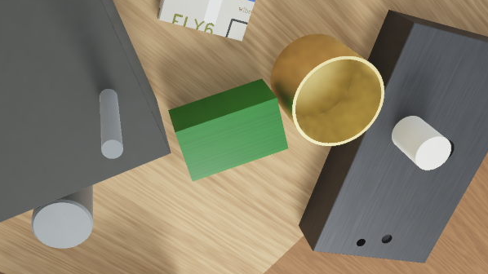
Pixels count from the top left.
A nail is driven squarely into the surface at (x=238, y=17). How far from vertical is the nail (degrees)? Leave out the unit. 0
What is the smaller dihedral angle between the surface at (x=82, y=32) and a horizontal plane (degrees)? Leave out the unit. 0
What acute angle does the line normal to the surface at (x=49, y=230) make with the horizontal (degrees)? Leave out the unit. 90
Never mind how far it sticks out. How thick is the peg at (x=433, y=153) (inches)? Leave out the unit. 0.9
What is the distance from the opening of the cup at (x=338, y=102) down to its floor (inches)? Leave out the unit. 1.6
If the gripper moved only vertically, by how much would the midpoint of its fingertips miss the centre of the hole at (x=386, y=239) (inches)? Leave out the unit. 9.2
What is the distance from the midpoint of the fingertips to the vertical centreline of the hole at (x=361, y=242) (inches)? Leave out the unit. 8.6
